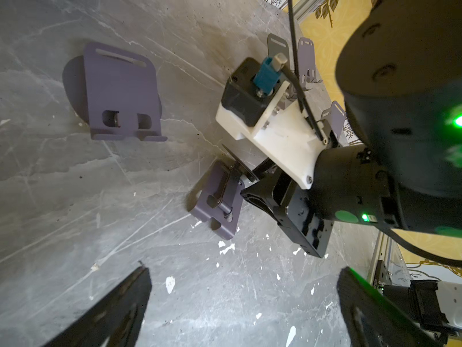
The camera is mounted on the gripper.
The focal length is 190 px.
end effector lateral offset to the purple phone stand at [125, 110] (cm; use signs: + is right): -10.6
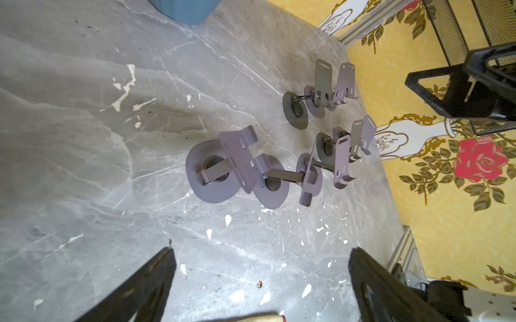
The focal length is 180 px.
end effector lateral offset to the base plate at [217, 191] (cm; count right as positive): -5.6
